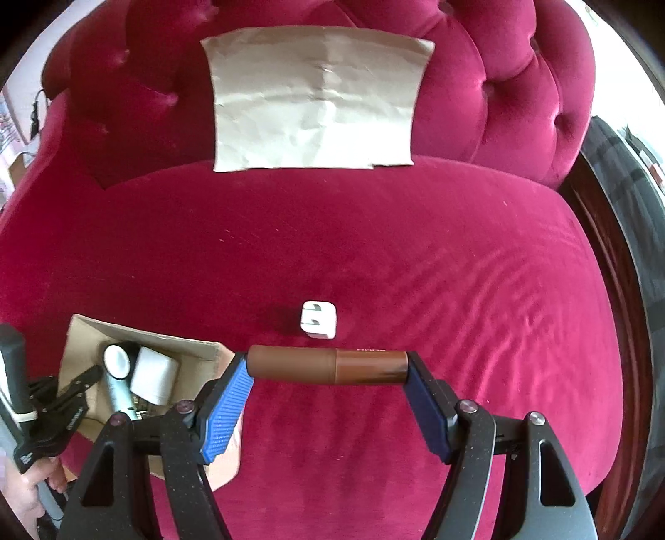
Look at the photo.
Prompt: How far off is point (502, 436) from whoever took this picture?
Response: 5.8 centimetres.

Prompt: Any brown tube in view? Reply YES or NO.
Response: YES.

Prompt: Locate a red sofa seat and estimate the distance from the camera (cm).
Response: (415, 257), 26.8 centimetres

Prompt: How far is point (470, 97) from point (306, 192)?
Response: 31.0 centimetres.

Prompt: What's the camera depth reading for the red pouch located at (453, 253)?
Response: The camera can't see the red pouch from here.

